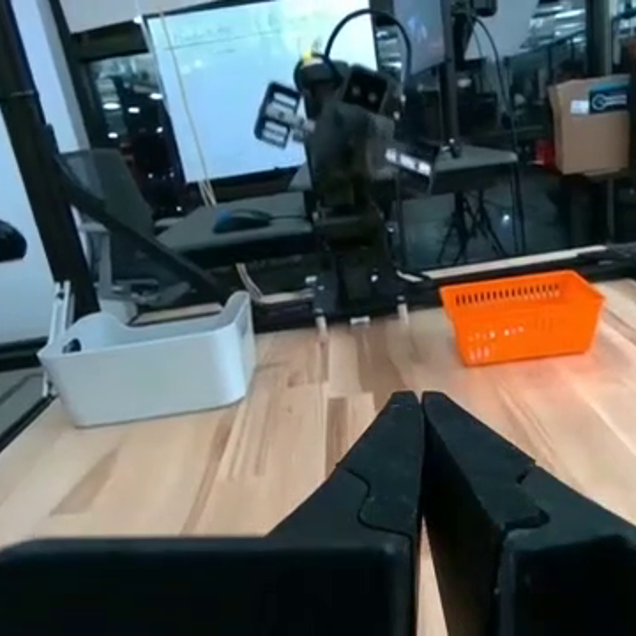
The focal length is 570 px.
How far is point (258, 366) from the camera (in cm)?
65.3
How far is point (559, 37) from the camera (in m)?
3.455
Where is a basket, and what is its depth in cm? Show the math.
Position in the image: (523, 317)
Endpoints: (454, 327), (599, 308)
Size in pixels = sqrt((599 - 454)^2 + (327 - 308)^2) = 146 px
Real size: about 14.0 cm
Distance from the camera = focal length * real size / size in pixels = 570 * 14.0 / 146 = 54.7 cm
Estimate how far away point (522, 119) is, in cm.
358.6
